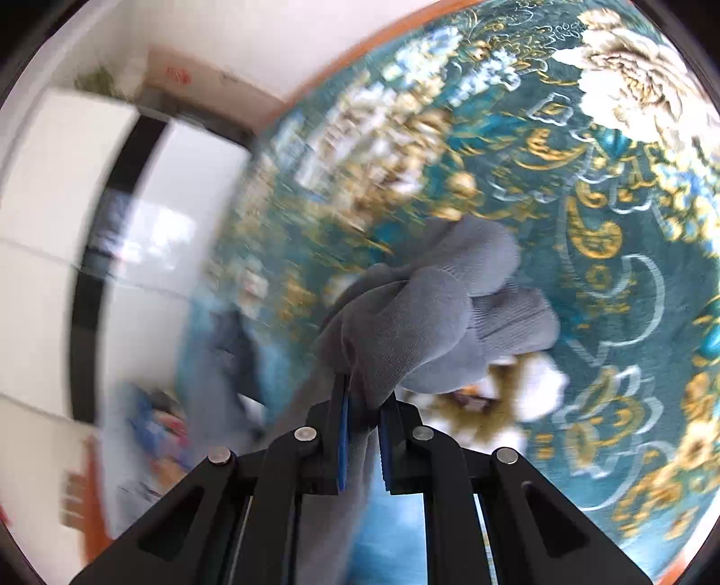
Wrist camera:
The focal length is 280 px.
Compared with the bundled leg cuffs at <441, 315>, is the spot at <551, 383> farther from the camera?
yes
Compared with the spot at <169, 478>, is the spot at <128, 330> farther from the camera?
yes
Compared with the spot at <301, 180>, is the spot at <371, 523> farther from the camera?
no
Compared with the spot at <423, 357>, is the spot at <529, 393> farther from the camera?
yes
